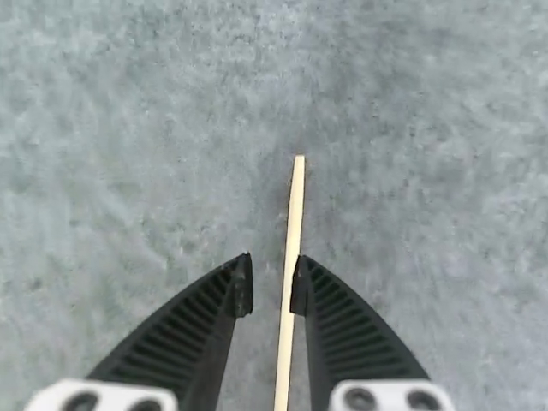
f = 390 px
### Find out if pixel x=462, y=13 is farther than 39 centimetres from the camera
No.

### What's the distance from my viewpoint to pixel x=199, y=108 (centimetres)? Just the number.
15.8

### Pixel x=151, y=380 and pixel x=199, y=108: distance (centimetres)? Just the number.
11.0

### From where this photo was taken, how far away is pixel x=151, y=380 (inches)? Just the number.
3.1

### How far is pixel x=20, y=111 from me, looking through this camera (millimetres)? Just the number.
148

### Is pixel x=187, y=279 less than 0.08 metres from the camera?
No.

